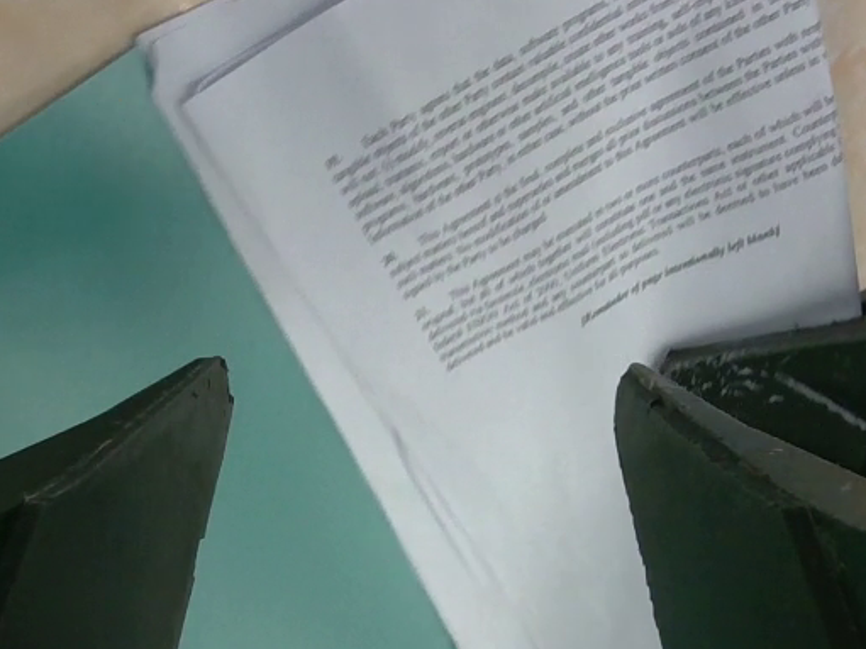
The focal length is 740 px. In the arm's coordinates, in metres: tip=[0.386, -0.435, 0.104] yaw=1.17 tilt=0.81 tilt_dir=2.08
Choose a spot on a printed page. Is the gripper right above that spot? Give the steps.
Printed page: pixel (566, 202)
Going straight down, the gripper lands at: (271, 296)
Offset right in the picture ≈ 0.092 m
Offset up in the picture ≈ 0.023 m
Picture right, in the arm's axes = (cos(yaw), sin(yaw)) = (cos(1.17), sin(1.17)) = (0.390, 0.921)
Picture up, in the arm's axes = (-sin(yaw), cos(yaw)) = (-0.921, 0.390)
Move = offset right × picture right + offset up × picture up = 0.092 × (0.390, 0.921) + 0.023 × (-0.921, 0.390) = (0.015, 0.094) m
New position = tip + move = (0.386, -0.435) + (0.015, 0.094) = (0.401, -0.341) m
Distance to move = √(0.015² + 0.094²) = 0.095 m
Lined up (within 0.02 m)? 0.095 ≥ 0.02, so no
